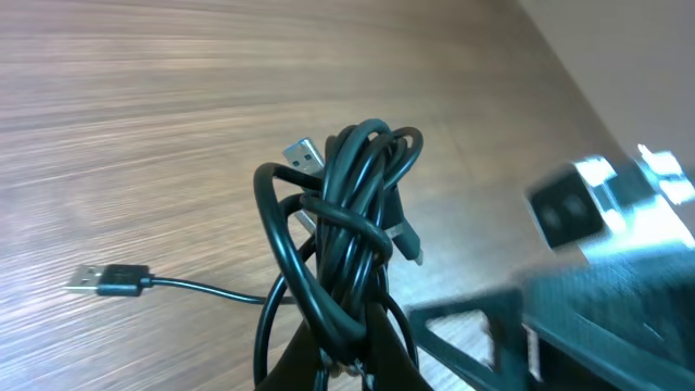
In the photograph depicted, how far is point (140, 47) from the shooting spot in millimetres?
344

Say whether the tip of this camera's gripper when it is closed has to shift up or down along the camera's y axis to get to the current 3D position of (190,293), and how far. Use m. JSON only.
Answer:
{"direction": "down", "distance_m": 0.042}

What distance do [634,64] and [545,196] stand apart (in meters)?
0.69

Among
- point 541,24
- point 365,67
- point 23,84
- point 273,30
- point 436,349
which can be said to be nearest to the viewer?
point 436,349

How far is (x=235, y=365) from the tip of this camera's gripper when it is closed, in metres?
0.21

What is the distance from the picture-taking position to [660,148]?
0.67 meters

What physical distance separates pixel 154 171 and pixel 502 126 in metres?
0.50

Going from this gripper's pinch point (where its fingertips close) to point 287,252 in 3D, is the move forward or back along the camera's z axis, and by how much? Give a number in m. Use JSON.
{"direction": "back", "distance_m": 0.020}

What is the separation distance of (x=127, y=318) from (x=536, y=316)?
26.3cm

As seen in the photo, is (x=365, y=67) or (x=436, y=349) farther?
(x=365, y=67)

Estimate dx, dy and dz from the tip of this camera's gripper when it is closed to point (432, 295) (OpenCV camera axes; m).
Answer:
(0.090, 0.071, 0.275)

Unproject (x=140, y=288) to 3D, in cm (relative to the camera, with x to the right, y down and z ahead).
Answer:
(-15.4, 6.8, 26.0)

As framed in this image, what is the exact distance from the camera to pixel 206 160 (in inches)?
12.78

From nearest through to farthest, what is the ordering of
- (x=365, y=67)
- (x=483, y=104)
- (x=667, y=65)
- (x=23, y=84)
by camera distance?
(x=23, y=84), (x=365, y=67), (x=483, y=104), (x=667, y=65)

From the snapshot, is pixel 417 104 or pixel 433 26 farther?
pixel 433 26

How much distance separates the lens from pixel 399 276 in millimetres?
362

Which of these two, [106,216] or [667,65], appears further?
[667,65]

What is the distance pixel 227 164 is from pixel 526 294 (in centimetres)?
28.5

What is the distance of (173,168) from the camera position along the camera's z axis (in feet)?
1.01

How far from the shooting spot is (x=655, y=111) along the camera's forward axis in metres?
0.67

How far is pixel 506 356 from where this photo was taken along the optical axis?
0.619 feet

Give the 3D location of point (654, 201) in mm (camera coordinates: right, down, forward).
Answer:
(149, 2, 169)

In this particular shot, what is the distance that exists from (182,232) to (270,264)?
7.7 centimetres

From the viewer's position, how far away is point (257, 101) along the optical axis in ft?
1.24

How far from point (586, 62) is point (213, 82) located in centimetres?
76.4

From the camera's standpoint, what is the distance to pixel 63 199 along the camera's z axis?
10.33 inches

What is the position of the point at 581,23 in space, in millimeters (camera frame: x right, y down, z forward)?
(489, -363, 730)
